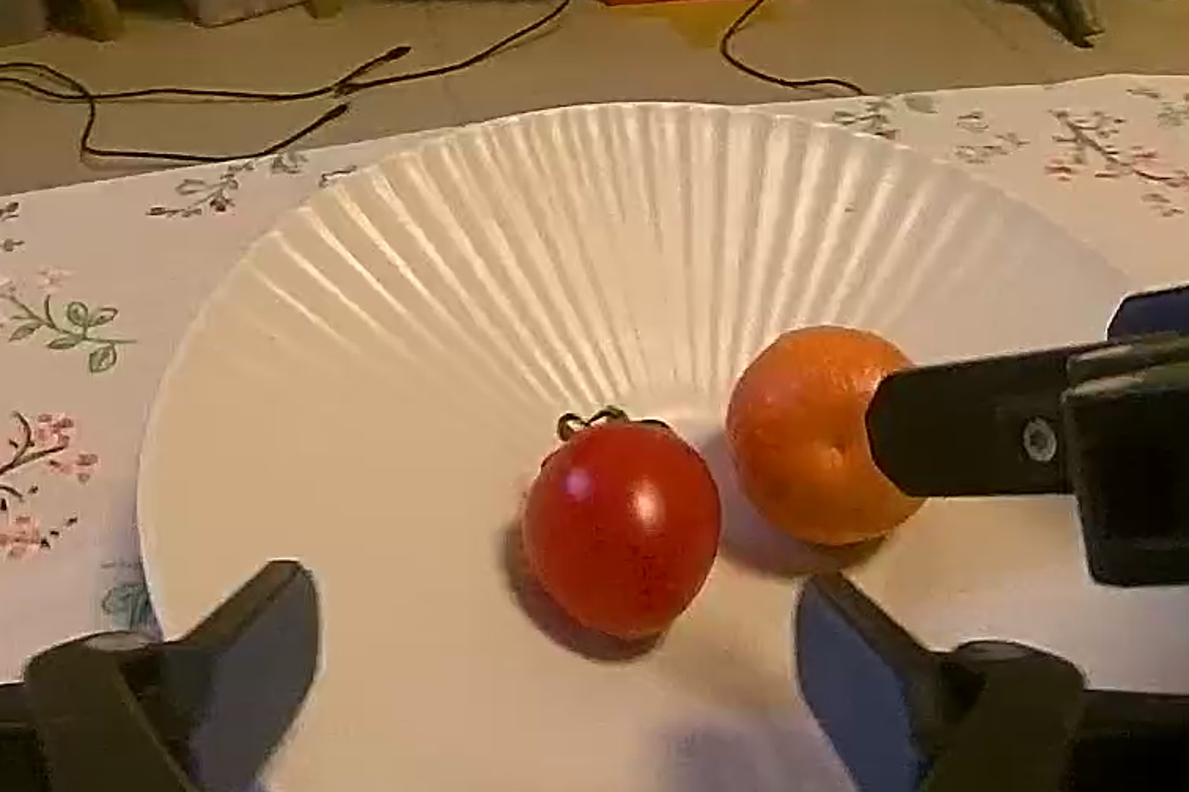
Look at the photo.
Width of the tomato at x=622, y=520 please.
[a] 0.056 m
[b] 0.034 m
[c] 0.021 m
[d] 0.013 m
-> b
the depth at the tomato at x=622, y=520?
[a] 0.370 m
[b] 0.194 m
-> b
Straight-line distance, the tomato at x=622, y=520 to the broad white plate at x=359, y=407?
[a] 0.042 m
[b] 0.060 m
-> b
